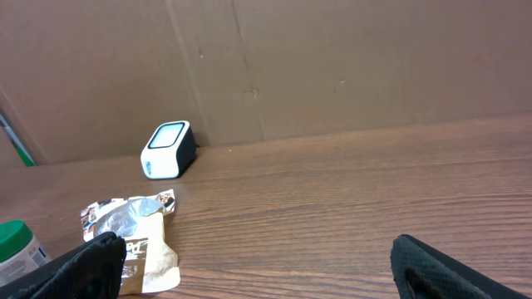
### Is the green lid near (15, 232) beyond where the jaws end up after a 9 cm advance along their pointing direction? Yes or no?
Yes

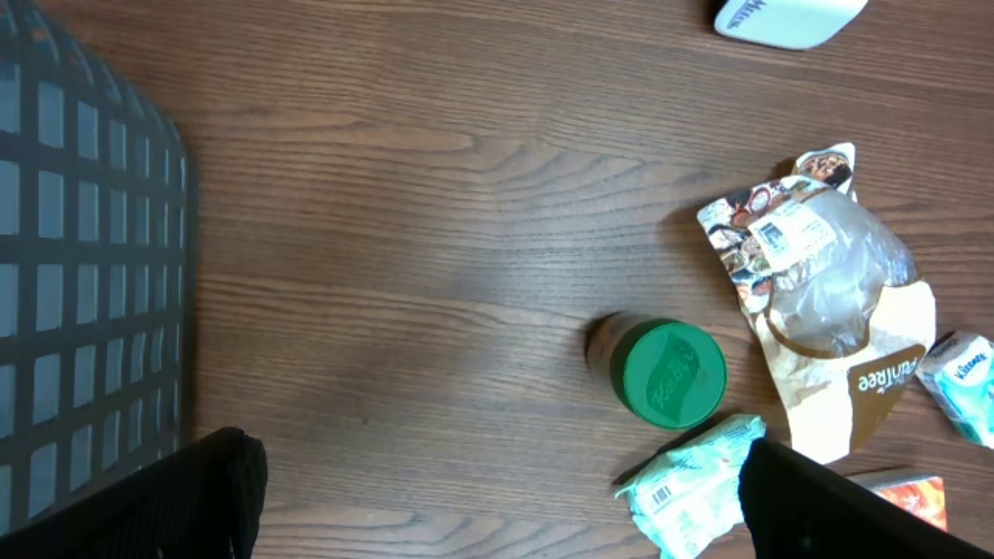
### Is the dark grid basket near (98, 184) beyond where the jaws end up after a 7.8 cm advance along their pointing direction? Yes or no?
Yes

